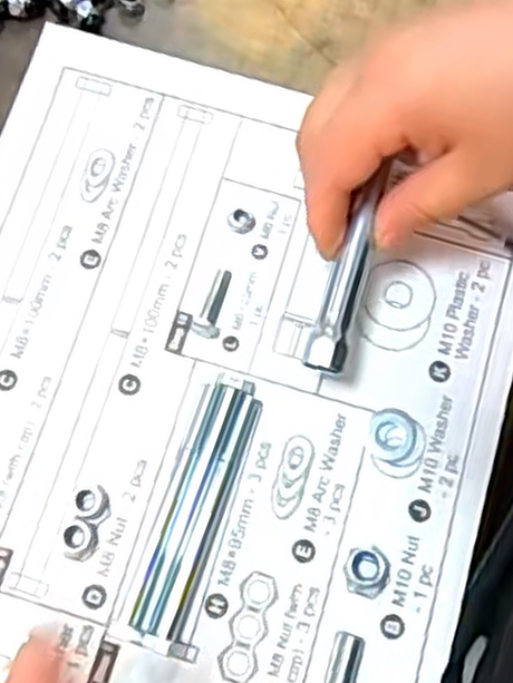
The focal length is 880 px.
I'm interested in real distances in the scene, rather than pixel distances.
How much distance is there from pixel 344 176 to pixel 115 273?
0.382 feet

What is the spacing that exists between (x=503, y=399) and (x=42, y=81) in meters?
0.244

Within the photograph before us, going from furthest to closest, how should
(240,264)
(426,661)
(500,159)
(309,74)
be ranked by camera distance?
(309,74), (240,264), (426,661), (500,159)

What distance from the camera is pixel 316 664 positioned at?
1.108ft

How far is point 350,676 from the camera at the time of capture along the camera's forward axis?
0.336m

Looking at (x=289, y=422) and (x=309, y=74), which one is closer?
(x=289, y=422)

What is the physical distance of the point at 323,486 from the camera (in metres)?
0.355

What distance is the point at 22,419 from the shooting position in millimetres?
361

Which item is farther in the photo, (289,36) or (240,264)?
(289,36)

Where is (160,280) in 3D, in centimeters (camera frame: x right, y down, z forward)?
(-4.1, -2.6, 37.3)

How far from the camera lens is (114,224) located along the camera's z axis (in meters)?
0.380

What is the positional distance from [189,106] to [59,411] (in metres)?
0.144

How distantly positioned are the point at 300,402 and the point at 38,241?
0.430ft

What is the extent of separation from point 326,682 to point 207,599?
5.3 centimetres

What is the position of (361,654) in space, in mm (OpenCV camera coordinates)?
(39, 116, 338)

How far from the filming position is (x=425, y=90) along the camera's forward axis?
282 mm

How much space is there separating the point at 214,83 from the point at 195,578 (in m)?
0.210

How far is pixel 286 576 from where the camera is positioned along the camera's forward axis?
34.6 cm

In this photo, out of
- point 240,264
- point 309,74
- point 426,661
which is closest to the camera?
point 426,661

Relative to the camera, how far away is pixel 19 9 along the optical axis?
41.5cm

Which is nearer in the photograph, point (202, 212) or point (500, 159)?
point (500, 159)

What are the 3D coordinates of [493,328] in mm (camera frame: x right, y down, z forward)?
(99, -6, 368)

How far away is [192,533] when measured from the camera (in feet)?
1.140
